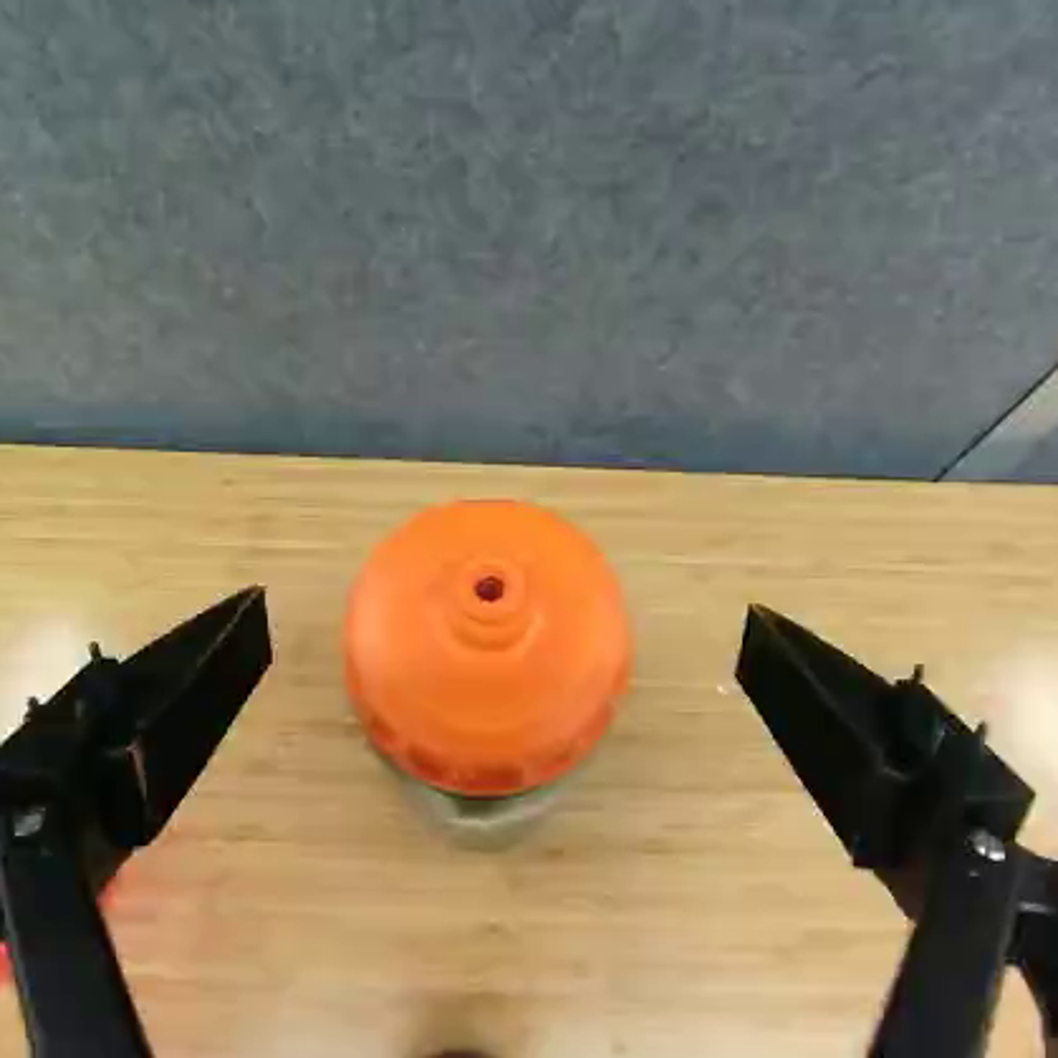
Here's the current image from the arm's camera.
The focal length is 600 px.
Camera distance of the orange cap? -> Somewhere near 5.0 inches.
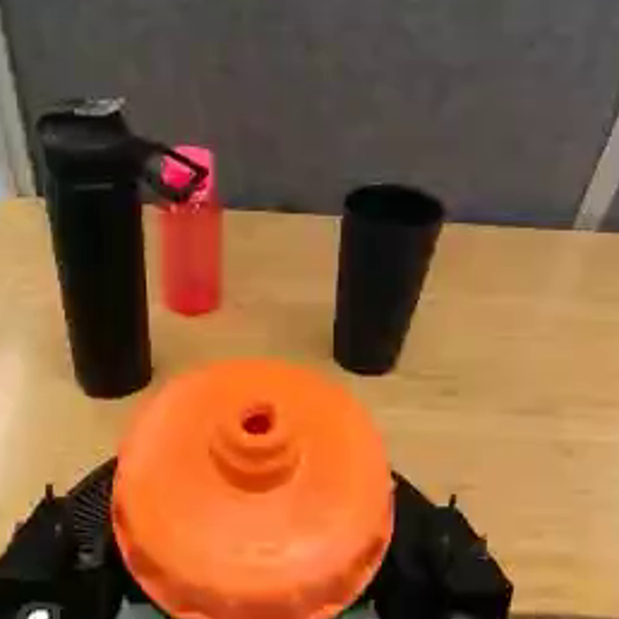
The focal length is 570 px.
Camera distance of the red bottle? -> Somewhere near 24.1 inches.
